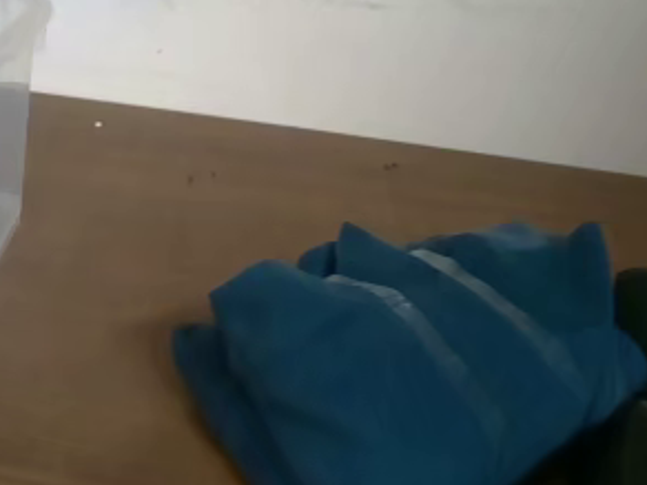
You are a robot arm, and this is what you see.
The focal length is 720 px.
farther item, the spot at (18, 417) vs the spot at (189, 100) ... spot at (189, 100)
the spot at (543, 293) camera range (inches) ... 15
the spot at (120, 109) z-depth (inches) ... 24
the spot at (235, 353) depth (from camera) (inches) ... 11
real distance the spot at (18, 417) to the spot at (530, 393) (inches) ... 9
